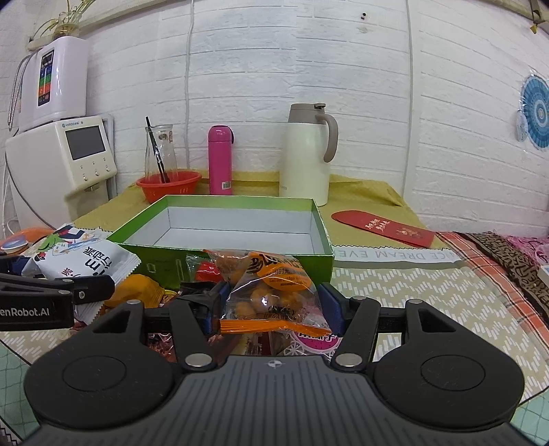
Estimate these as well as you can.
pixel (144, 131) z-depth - 0.712 m
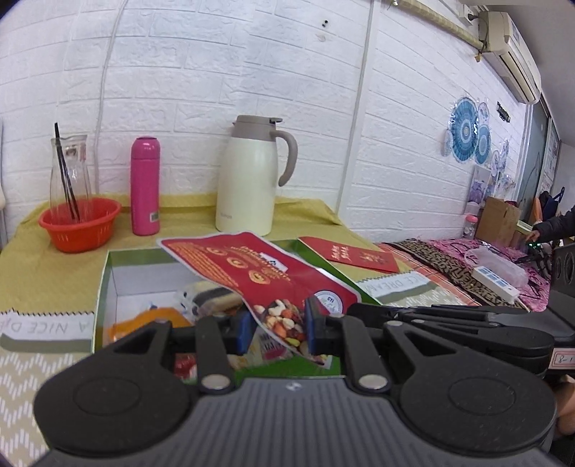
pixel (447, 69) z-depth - 0.801 m
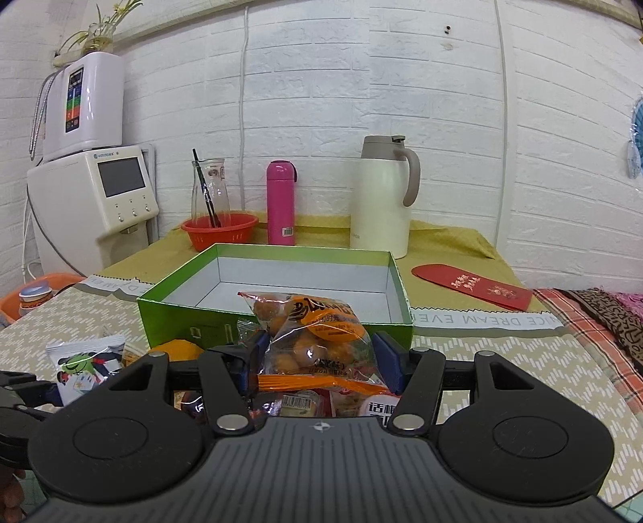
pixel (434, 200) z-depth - 0.683 m
